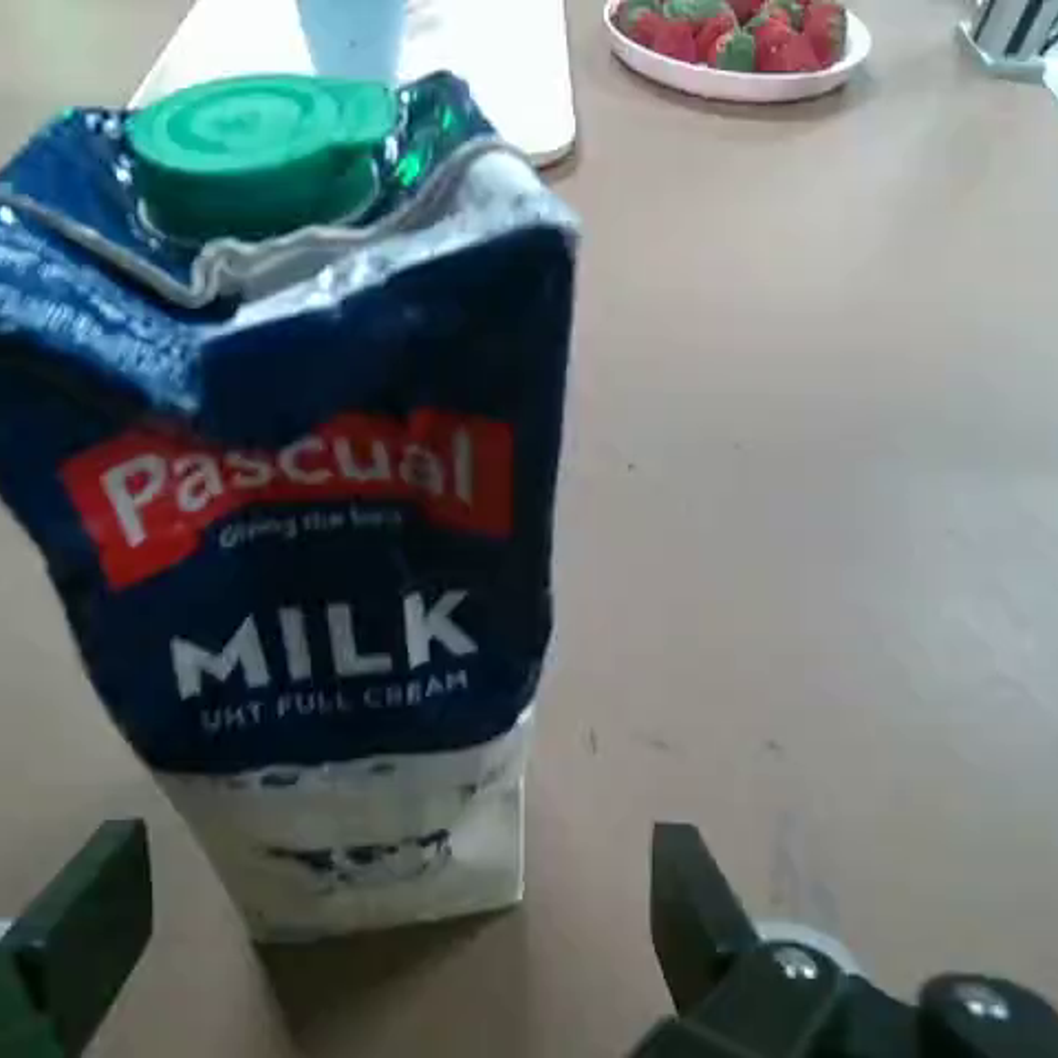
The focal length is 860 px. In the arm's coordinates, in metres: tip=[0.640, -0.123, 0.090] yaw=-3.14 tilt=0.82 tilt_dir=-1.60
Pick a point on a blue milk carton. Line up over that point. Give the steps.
Blue milk carton: pixel (296, 508)
Spot straight below the gripper: (408, 831)
Offset right in the image ≈ -0.014 m
Offset up in the image ≈ 0.014 m
Image right, in the arm's axes = (cos(yaw), sin(yaw)) = (cos(-3.14), sin(-3.14)) = (-1.000, -0.002)
Image up, in the arm's axes = (-sin(yaw), cos(yaw)) = (0.002, -1.000)
Move = offset right × image right + offset up × image up = -0.014 × (-1.000, -0.002) + 0.014 × (0.002, -1.000) = (0.014, -0.014) m
Goal = tip + move = (0.640, -0.123) + (0.014, -0.014) = (0.654, -0.137) m
Distance to move = √(0.014² + (-0.014)²) = 0.01980 m
Lined up before moving (within 0.02 m)? 0.01980 < 0.02, so yes
